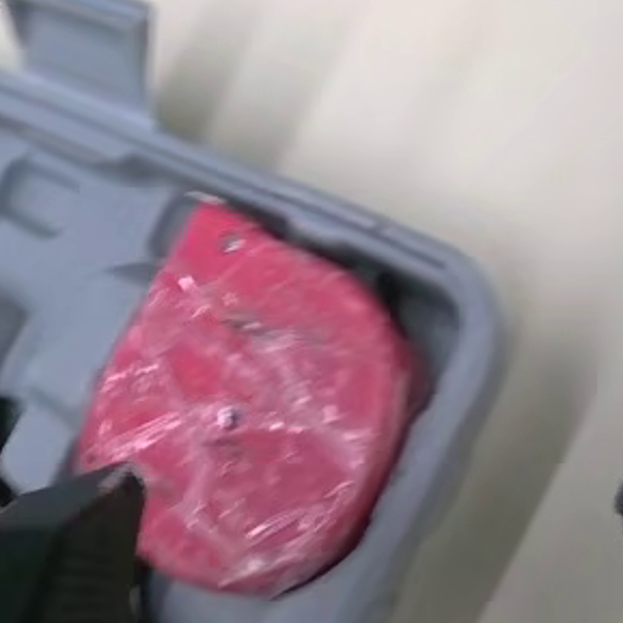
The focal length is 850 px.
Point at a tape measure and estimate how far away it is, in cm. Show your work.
Location: (248, 419)
Opposite edges: (164, 574), (333, 266)
Size in pixels = sqrt((333 - 164)**2 + (574 - 266)**2) = 351 px
Actual size ~ 5.6 cm
Distance from the camera = focal length * actual size / size in pixels = 850 * 5.6 / 351 = 13.6 cm
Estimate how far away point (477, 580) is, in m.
0.128
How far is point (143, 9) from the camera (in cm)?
14.2
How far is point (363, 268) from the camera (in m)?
0.135
